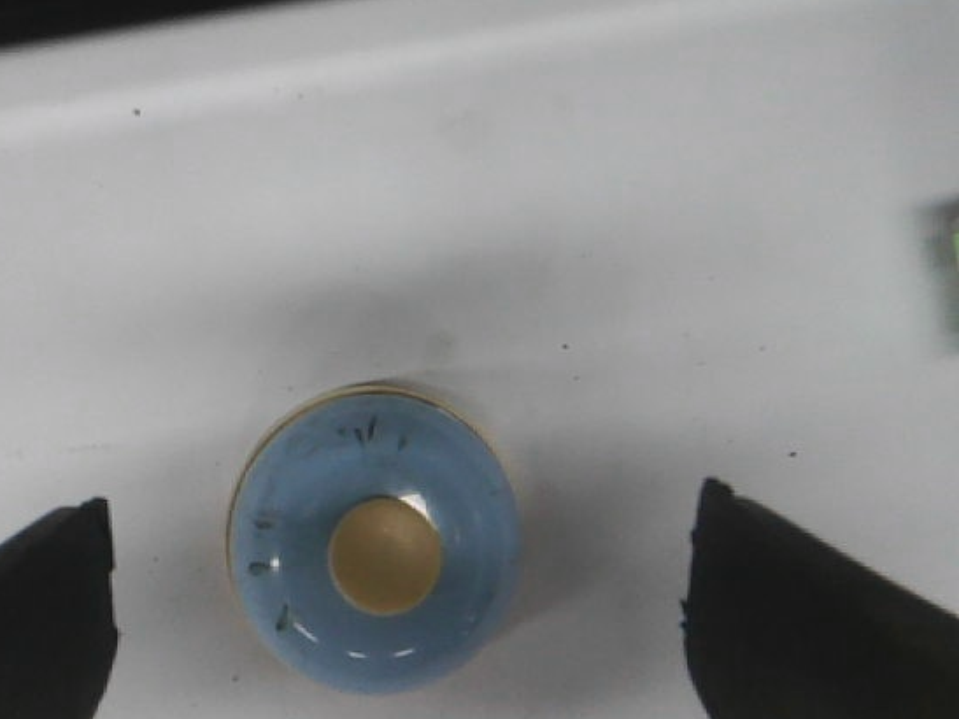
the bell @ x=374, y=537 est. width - 5.6 cm
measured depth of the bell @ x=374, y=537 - 15.5 cm
